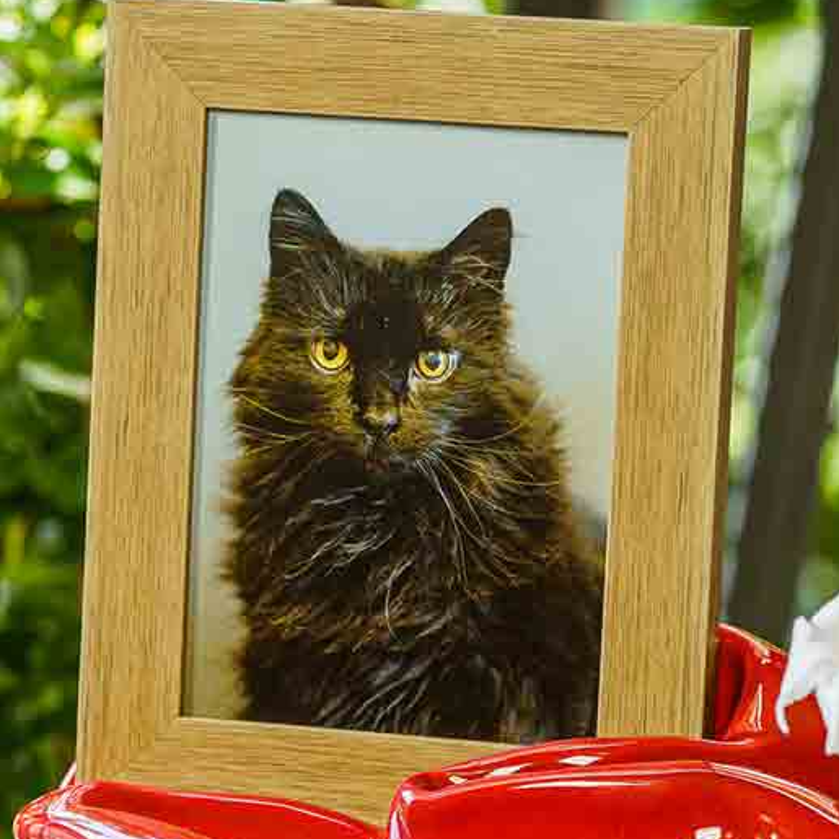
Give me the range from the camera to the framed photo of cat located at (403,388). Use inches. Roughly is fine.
37
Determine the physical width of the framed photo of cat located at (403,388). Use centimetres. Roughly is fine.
18
